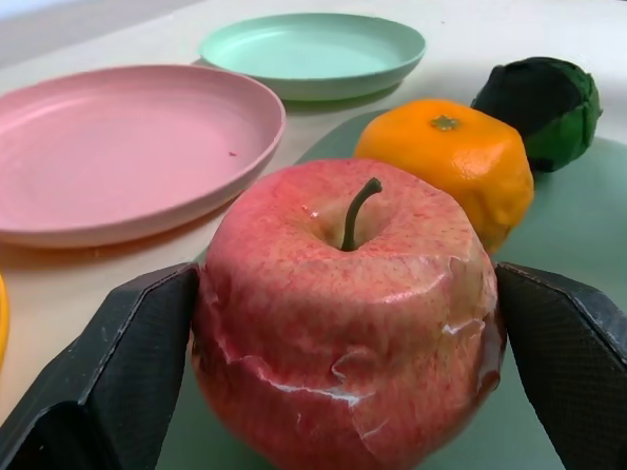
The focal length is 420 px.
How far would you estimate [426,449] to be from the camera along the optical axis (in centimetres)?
7.5

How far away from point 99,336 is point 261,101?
0.230 metres

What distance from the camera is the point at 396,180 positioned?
0.104 metres

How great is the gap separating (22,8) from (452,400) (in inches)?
28.56

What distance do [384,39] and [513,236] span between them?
0.947 ft

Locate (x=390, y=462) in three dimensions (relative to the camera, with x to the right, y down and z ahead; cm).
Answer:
(1.4, 4.0, 7.3)

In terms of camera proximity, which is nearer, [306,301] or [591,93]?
[306,301]

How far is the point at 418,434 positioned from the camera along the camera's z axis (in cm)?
7.3

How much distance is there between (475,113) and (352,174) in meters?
0.084

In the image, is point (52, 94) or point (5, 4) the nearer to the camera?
point (52, 94)

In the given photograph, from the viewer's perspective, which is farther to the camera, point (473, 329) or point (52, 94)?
point (52, 94)

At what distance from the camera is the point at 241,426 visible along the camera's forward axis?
80 millimetres

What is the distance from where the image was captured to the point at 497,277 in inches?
3.77

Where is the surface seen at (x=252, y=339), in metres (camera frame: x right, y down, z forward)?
(-0.011, 0.019, 0.076)

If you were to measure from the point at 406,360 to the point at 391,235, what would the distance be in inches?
0.98

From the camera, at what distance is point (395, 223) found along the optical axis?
8.9 cm

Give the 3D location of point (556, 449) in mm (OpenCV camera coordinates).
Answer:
(44, 39, 74)

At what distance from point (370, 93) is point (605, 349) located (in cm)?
29.0

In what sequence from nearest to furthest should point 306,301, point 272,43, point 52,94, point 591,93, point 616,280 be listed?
point 306,301 → point 616,280 → point 591,93 → point 52,94 → point 272,43

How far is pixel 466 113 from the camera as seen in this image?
0.160m

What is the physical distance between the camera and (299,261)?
7.7 cm

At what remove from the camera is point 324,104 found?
30.8 cm

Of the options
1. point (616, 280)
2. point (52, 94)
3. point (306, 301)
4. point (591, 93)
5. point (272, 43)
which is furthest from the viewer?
point (272, 43)
